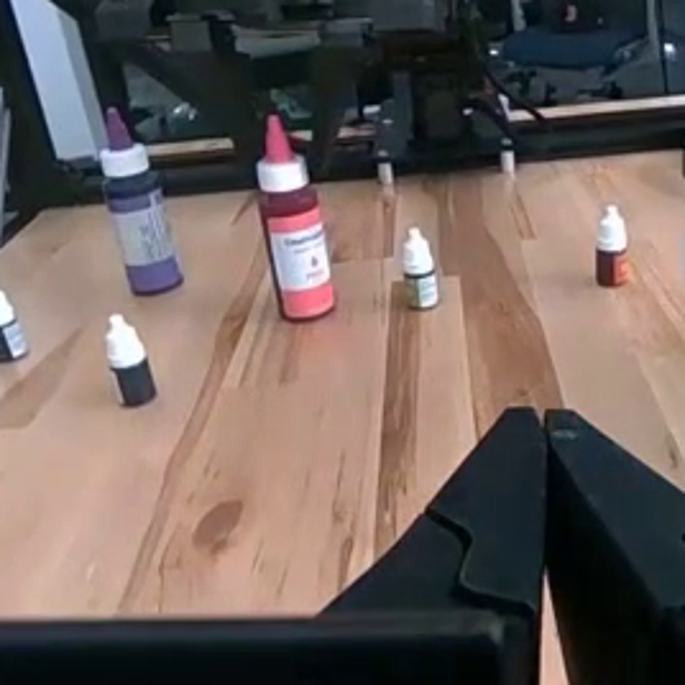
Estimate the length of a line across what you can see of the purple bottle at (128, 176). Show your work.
True span ≈ 12.3 cm
Edges: (112, 108), (157, 292)
Span in the image = √((157 - 112)² + (292 - 108)²) = 189 px
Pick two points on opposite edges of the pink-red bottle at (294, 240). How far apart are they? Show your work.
True span ≈ 11.9 cm
Edges: (273, 115), (308, 317)
Span in the image = √((308 - 273)² + (317 - 115)²) = 205 px
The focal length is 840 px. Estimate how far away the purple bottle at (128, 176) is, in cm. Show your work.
Depth = focal length · true span / span in the image = 840 · 12.3 / 189 = 54.7 cm
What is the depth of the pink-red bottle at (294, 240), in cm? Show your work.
Depth = focal length · true span / span in the image = 840 · 11.9 / 205 = 48.8 cm
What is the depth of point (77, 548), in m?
0.339
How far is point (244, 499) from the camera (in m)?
0.358
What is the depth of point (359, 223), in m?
0.650
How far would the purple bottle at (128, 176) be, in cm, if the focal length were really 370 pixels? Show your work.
Depth = focal length · true span / span in the image = 370 · 12.3 / 189 = 24.1 cm
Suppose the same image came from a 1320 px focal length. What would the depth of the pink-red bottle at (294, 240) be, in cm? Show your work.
Depth = focal length · true span / span in the image = 1320 · 11.9 / 205 = 76.6 cm
